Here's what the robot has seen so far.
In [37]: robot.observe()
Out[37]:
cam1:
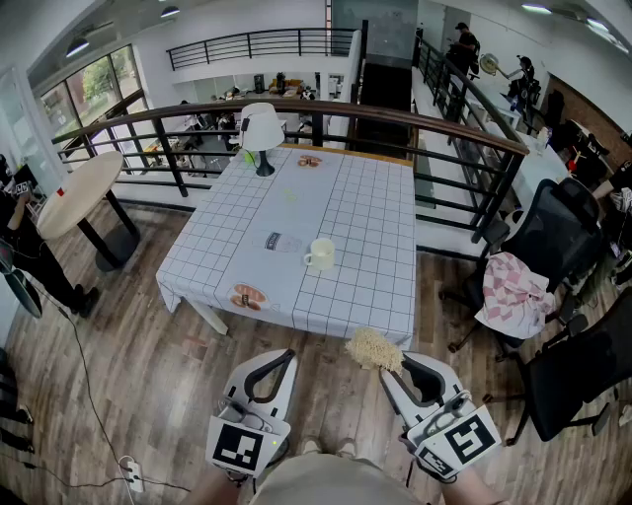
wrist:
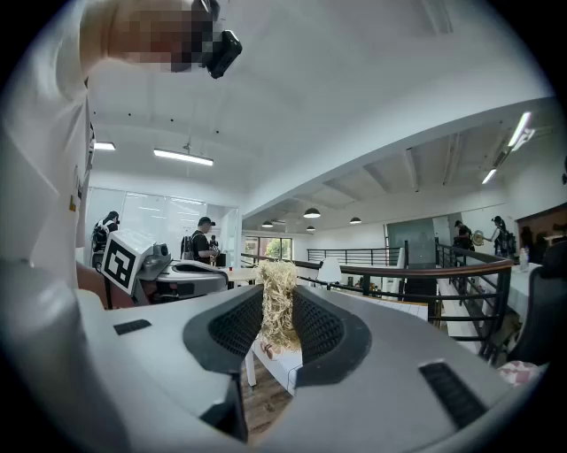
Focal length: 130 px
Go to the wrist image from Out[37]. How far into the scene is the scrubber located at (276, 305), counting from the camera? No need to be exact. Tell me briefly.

Roughly 0.1m from the viewpoint.

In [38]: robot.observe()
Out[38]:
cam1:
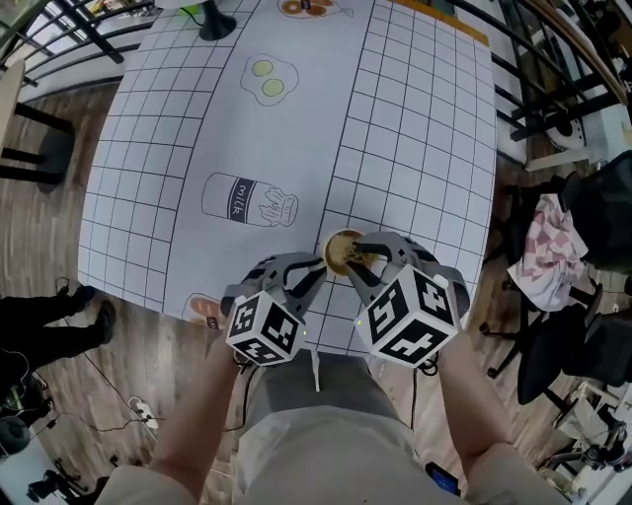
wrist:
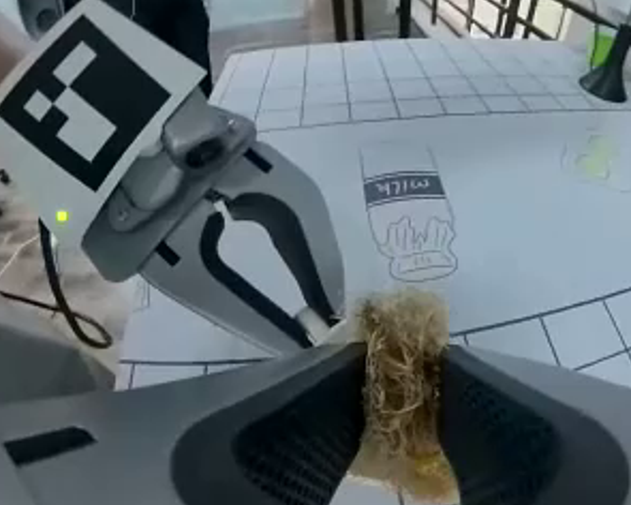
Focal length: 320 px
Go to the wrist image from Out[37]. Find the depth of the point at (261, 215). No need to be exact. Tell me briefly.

Looks like 6.3m.

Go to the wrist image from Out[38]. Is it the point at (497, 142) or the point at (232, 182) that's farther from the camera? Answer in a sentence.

The point at (497, 142) is further.

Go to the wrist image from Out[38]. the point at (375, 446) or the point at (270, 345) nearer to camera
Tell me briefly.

The point at (375, 446).

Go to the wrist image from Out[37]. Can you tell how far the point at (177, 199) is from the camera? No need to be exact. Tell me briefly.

About 3.0m.

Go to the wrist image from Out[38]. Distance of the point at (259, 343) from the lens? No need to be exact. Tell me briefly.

Roughly 0.2m.

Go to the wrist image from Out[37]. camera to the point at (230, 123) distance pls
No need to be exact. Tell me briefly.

Somewhere near 2.4m.

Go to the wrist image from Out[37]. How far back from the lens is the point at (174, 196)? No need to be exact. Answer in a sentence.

The depth is 2.9m.

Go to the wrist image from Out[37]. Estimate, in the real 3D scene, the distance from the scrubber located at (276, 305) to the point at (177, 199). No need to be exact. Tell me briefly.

Looks like 4.0m.

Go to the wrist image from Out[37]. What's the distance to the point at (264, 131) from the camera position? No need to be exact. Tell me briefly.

Maybe 2.6m.

